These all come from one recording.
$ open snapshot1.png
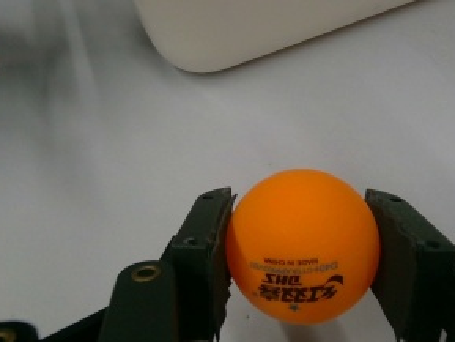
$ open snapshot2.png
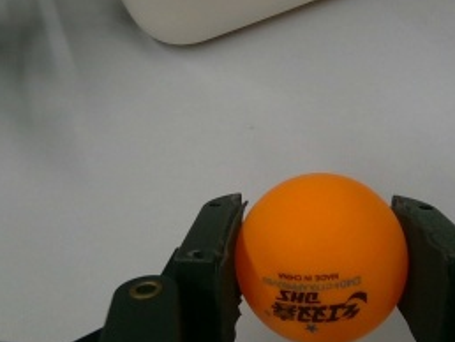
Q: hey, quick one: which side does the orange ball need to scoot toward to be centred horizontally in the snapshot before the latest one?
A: Left
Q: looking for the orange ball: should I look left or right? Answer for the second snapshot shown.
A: Right
